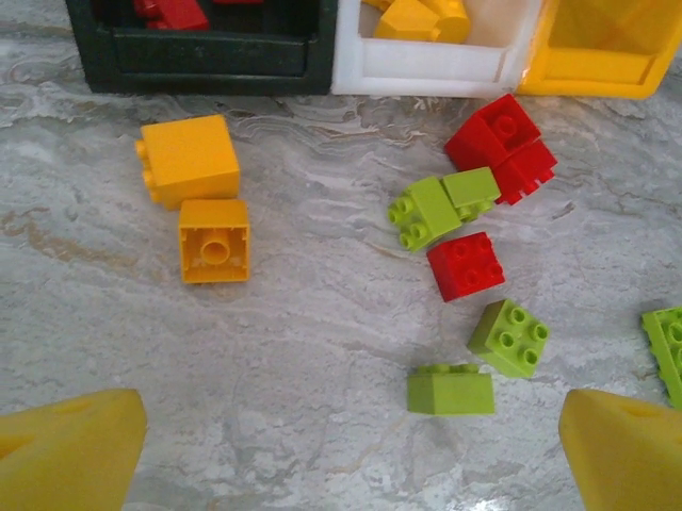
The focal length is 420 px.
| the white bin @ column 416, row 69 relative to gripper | right by 3.7 cm, up by 6.5 cm and forward by 19.3 cm |
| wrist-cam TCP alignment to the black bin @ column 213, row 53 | left by 6.9 cm and up by 7.4 cm |
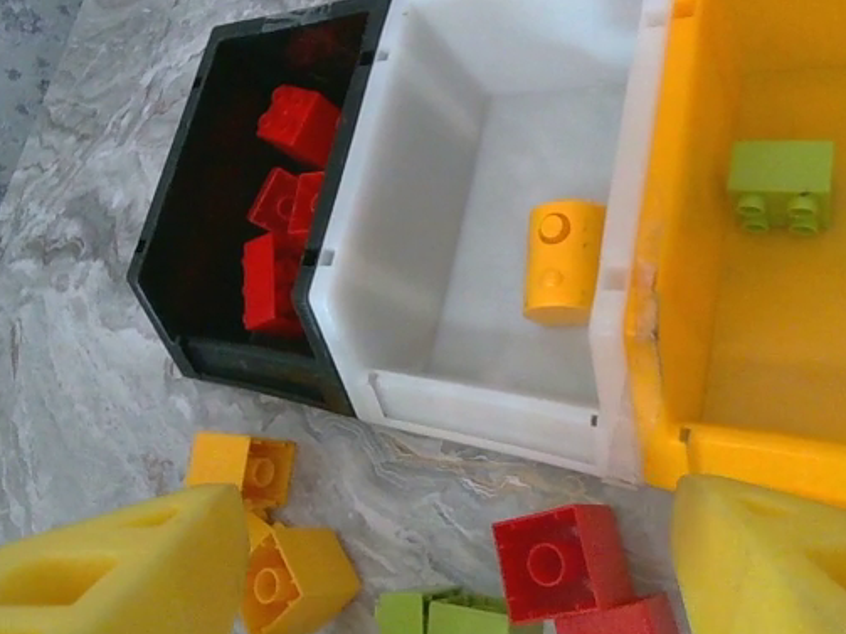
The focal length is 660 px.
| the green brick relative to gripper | right by 10.9 cm, up by 0.4 cm and forward by 13.8 cm |
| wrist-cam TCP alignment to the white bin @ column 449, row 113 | left by 0.1 cm and up by 0.5 cm |
